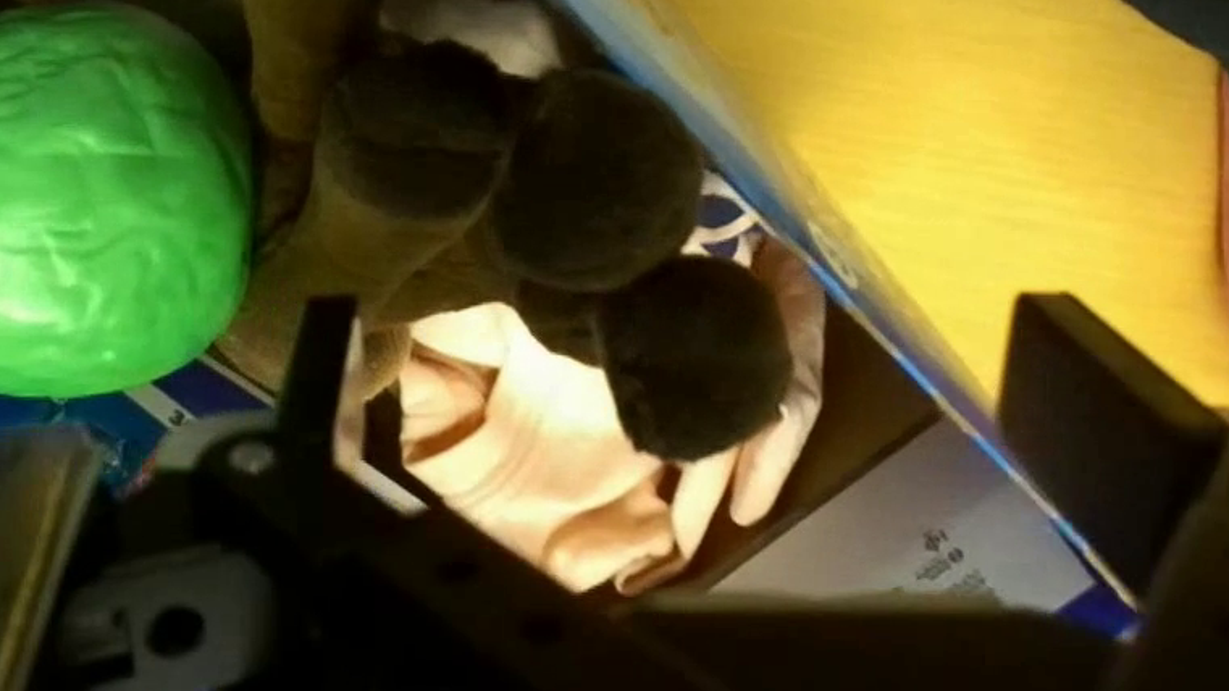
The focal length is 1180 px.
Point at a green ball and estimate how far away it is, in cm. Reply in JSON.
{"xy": [50, 129], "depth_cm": 20.2}
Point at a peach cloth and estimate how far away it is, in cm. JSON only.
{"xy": [524, 457], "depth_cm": 32.0}
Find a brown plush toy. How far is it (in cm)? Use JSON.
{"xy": [473, 186], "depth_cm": 18.4}
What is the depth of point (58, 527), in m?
0.102
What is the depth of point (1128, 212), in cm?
44.8
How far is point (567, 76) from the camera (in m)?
0.169
